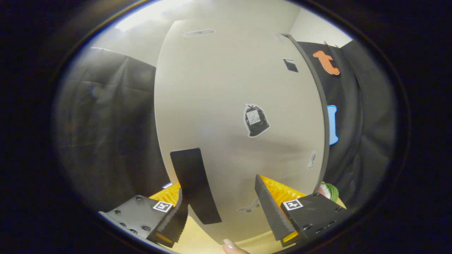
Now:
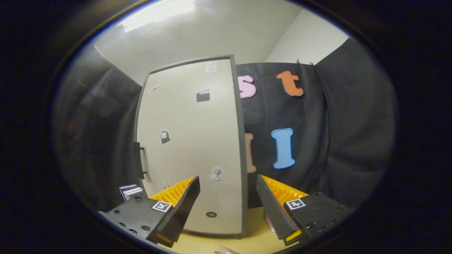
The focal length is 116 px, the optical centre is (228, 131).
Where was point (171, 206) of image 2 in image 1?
on the gripper
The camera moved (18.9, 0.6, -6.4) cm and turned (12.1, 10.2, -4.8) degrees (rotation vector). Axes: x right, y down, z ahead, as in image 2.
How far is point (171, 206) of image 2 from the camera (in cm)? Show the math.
Same point in image 1: it moves with the camera, so can't triangulate
Estimated depth ≈ 6.8 cm
